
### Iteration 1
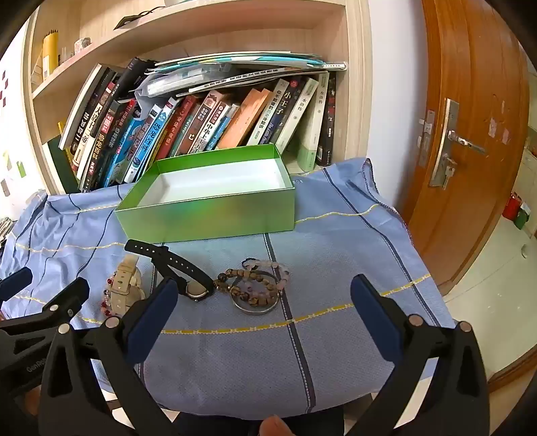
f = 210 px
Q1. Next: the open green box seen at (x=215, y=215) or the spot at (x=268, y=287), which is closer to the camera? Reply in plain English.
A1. Between the open green box seen at (x=215, y=215) and the spot at (x=268, y=287), the one more in the foreground is the spot at (x=268, y=287).

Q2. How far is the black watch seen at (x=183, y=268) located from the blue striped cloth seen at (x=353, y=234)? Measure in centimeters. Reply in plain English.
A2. The distance of the black watch seen at (x=183, y=268) from the blue striped cloth seen at (x=353, y=234) is about 23.8 centimeters.

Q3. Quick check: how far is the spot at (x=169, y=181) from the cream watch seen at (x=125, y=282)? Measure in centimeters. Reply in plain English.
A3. The segment joining the spot at (x=169, y=181) and the cream watch seen at (x=125, y=282) has a length of 31.9 centimeters.

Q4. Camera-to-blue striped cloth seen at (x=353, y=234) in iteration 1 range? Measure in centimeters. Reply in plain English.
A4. From the lens, the blue striped cloth seen at (x=353, y=234) in iteration 1 is about 29.3 centimeters away.

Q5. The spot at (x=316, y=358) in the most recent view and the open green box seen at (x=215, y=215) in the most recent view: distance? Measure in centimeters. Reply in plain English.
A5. The open green box seen at (x=215, y=215) in the most recent view lies at a distance from the spot at (x=316, y=358) in the most recent view of about 21.7 centimeters.


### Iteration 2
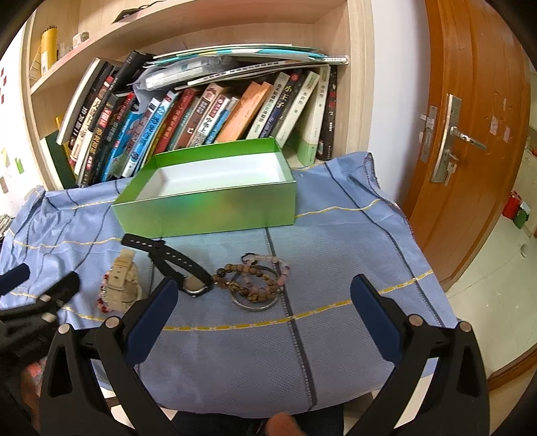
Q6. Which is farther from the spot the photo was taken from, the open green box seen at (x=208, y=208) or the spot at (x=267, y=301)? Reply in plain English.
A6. From the camera's viewpoint, the farther of the open green box seen at (x=208, y=208) and the spot at (x=267, y=301) is the open green box seen at (x=208, y=208).

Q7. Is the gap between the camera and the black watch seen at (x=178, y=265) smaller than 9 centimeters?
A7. no

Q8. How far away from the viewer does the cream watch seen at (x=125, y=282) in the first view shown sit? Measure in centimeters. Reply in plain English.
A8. The camera sees the cream watch seen at (x=125, y=282) in the first view shown at a depth of 17.8 centimeters.

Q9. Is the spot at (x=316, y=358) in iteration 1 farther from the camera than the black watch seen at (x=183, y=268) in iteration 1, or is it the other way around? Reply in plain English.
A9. Of the spot at (x=316, y=358) in iteration 1 and the black watch seen at (x=183, y=268) in iteration 1, the one farther from the camera is the black watch seen at (x=183, y=268) in iteration 1.

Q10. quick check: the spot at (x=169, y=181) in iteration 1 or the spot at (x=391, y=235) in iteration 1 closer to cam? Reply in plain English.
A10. Of the spot at (x=169, y=181) in iteration 1 and the spot at (x=391, y=235) in iteration 1, the shallower in depth is the spot at (x=391, y=235) in iteration 1.

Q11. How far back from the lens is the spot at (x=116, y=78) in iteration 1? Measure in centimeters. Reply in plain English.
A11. The distance from the camera to the spot at (x=116, y=78) in iteration 1 comes out to 30.4 centimeters.

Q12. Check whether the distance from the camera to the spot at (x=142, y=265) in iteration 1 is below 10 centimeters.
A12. no

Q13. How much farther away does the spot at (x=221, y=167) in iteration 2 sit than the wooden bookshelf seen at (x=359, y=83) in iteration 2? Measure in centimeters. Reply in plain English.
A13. From the viewpoint, the spot at (x=221, y=167) in iteration 2 is farther than the wooden bookshelf seen at (x=359, y=83) in iteration 2 by approximately 15.1 centimeters.

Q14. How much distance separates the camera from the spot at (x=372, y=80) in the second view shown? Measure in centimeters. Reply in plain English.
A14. The spot at (x=372, y=80) in the second view shown appears at a camera distance of 27.6 centimeters.

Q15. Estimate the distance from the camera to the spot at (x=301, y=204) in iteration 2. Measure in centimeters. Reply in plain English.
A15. Along the camera's viewing axis, the spot at (x=301, y=204) in iteration 2 is 34.6 centimeters out.

